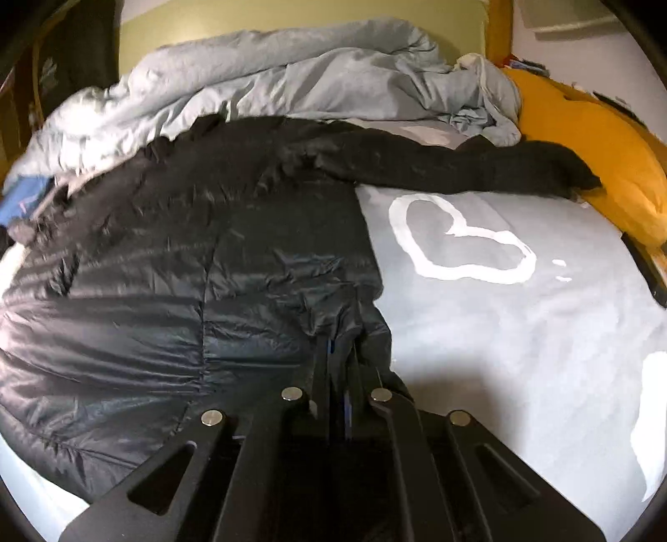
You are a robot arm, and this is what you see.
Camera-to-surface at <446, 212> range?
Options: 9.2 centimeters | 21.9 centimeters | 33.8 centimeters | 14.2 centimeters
21.9 centimeters

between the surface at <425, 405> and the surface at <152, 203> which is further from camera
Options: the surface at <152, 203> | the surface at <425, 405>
the surface at <152, 203>

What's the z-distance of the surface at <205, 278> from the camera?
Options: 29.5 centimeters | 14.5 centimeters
14.5 centimeters

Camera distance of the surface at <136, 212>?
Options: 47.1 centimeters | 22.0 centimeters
22.0 centimeters

